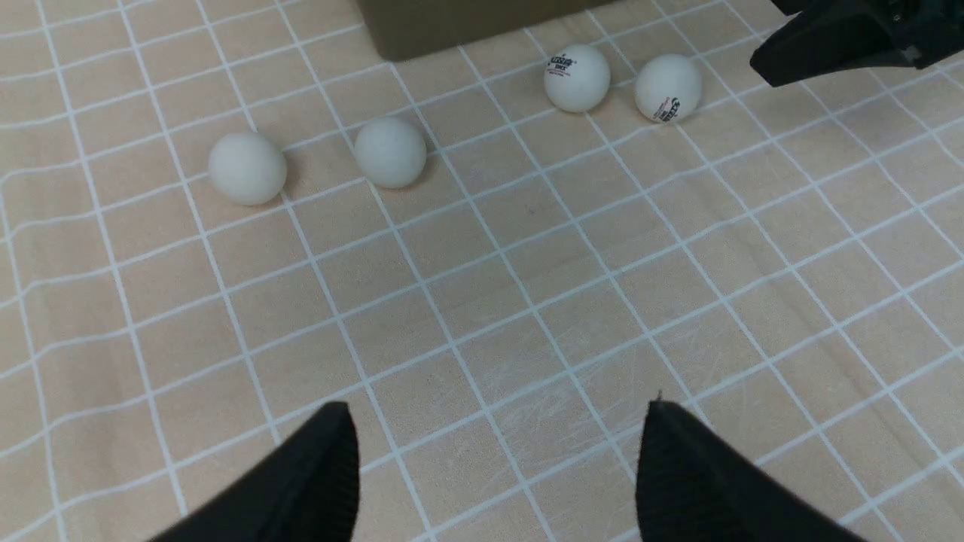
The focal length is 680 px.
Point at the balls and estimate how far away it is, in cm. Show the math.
Position in the image: (388, 151)
Endpoints: (354, 146), (426, 158)
Apparent span = sqrt((426 - 354)^2 + (158 - 146)^2) = 73 px
Actual span ≈ 4.0 cm
Depth = focal length * actual span / apparent span = 680 * 4.0 / 73 = 37.3 cm
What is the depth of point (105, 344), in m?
0.338
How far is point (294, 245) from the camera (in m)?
0.369
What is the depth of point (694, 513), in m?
0.093
